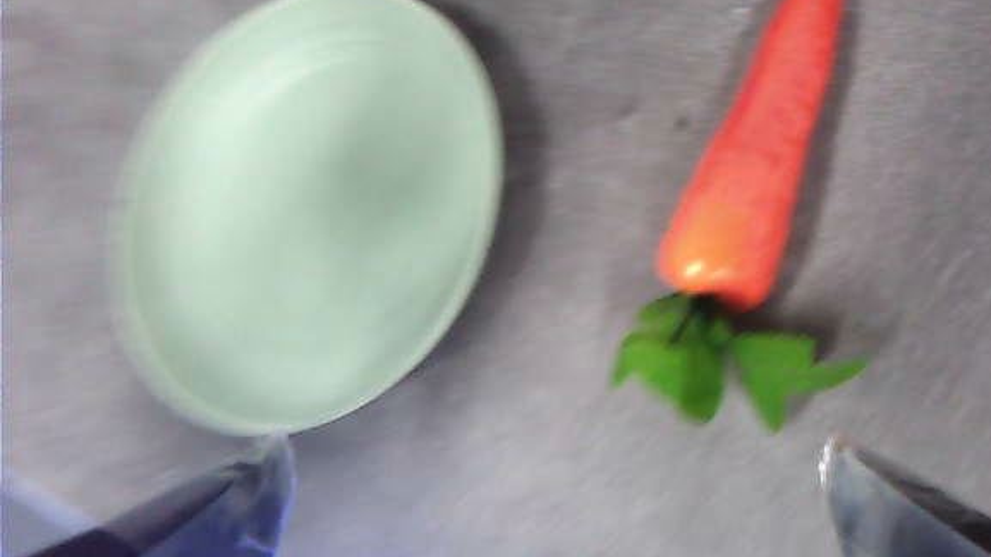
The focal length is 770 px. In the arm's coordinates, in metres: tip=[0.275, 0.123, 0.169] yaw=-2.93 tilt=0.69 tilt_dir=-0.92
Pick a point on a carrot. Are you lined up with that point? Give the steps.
Carrot: at (723, 244)
Going straight down, the gripper lands at: (706, 485)
Gap right in the image ≈ 0.015 m
Gap up in the image ≈ 0.076 m
Image right, in the arm's axes = (cos(yaw), sin(yaw)) = (cos(-2.93), sin(-2.93)) = (-0.978, -0.210)
Image up, in the arm's axes = (-sin(yaw), cos(yaw)) = (0.210, -0.978)
Move = gap right × image right + gap up × image up = 0.015 × (-0.978, -0.210) + 0.076 × (0.210, -0.978) = (0.001, -0.077) m
New position = tip + move = (0.275, 0.123) + (0.001, -0.077) = (0.276, 0.046) m
Distance to move = √(0.001² + (-0.077)²) = 0.077 m
Lined up (within 0.02 m)? 0.077 ≥ 0.02, so no
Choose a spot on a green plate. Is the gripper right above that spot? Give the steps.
Green plate: at (311, 179)
Going straight down, the gripper lands at: (706, 485)
Gap right in the image ≈ -0.184 m
Gap up in the image ≈ 0.143 m
Image right, in the arm's axes = (cos(yaw), sin(yaw)) = (cos(-2.93), sin(-2.93)) = (-0.978, -0.210)
Image up, in the arm's axes = (-sin(yaw), cos(yaw)) = (0.210, -0.978)
Move = gap right × image right + gap up × image up = -0.184 × (-0.978, -0.210) + 0.143 × (0.210, -0.978) = (0.210, -0.101) m
New position = tip + move = (0.275, 0.123) + (0.210, -0.101) = (0.485, 0.022) m
Distance to move = √(0.210² + (-0.101)²) = 0.233 m
Lined up (within 0.02 m)? 0.233 ≥ 0.02, so no
